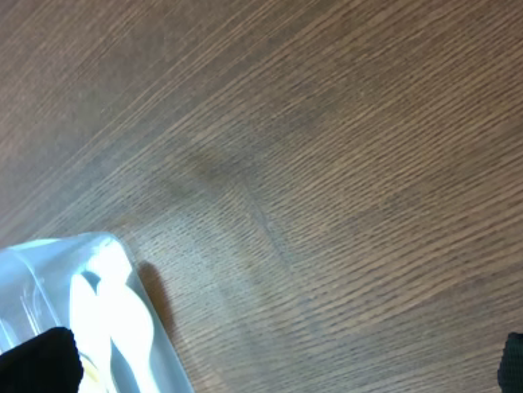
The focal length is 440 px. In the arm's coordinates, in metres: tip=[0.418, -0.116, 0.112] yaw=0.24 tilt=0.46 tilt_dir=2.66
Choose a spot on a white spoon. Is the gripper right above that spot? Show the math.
White spoon: at (124, 308)
Where the gripper would land: (380, 234)
Gap right in the picture ≈ -0.151 m
Gap up in the picture ≈ -0.059 m
Picture right, in the arm's axes = (cos(yaw), sin(yaw)) = (cos(0.24), sin(0.24)) = (0.971, 0.238)
Picture up, in the arm's axes = (-sin(yaw), cos(yaw)) = (-0.238, 0.971)
Move = gap right × picture right + gap up × picture up = -0.151 × (0.971, 0.238) + (-0.059) × (-0.238, 0.971) = (-0.133, -0.093) m
Target = tip + move = (0.418, -0.116) + (-0.133, -0.093) = (0.285, -0.209) m
Distance to move = √((-0.133)² + (-0.093)²) = 0.162 m
Lined up (within 0.02 m)? 0.162 ≥ 0.02, so no
